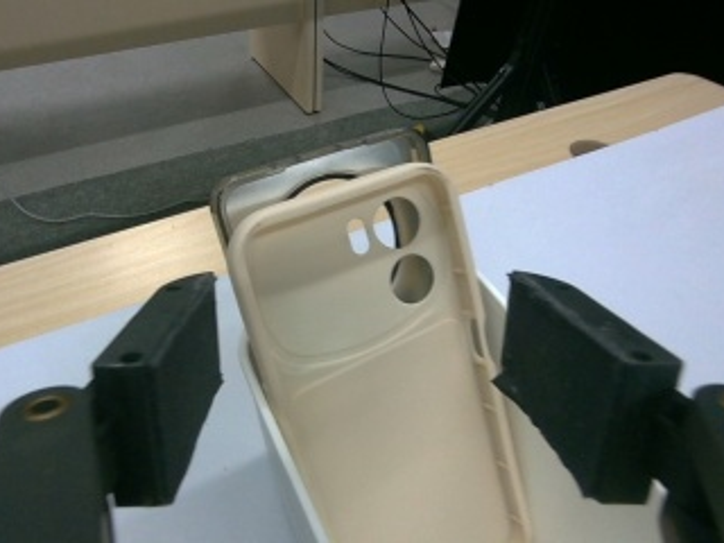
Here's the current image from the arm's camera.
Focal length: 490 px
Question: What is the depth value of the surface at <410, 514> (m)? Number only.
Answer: 0.18

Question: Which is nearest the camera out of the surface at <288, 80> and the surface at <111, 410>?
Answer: surface at <111, 410>

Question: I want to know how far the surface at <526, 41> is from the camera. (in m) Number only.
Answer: 1.38

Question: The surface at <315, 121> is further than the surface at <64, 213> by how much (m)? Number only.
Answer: 0.41

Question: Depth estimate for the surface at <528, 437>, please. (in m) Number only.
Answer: 0.19

